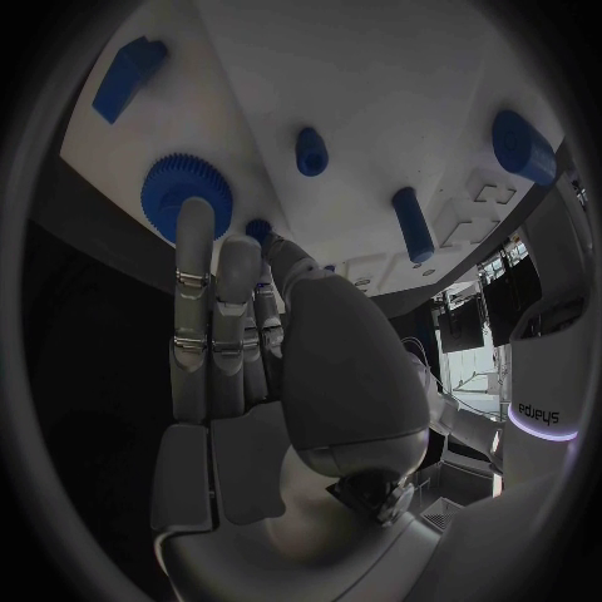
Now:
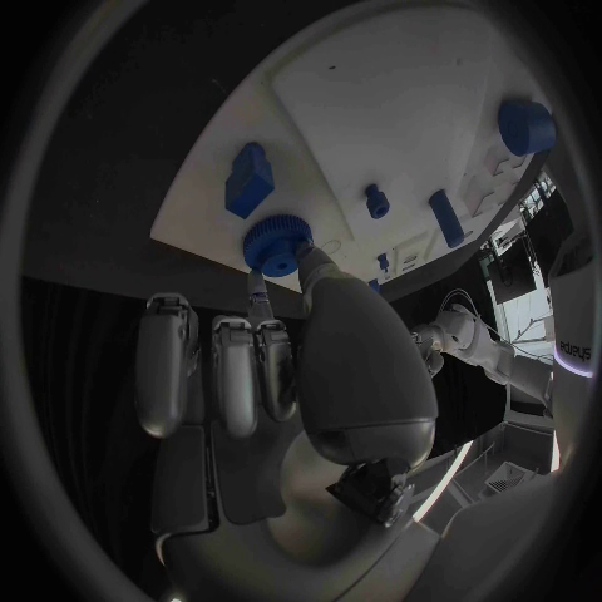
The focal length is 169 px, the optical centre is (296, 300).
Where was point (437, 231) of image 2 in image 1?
[396, 255]
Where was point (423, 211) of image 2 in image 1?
[383, 211]
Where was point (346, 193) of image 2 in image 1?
[267, 129]
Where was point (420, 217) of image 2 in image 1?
[379, 220]
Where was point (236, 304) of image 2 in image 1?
[155, 277]
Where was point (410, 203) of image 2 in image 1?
[367, 190]
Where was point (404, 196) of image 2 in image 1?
[359, 172]
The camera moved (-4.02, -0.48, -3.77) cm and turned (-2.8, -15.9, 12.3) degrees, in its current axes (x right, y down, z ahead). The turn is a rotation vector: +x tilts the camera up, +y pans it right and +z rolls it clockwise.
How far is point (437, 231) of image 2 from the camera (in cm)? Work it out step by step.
In image 1: (396, 255)
Lens distortion: too large to triangulate
Estimated depth: about 18.3 cm
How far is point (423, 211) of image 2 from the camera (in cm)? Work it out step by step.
In image 1: (383, 211)
Lens distortion: too large to triangulate
Estimated depth: about 12.0 cm
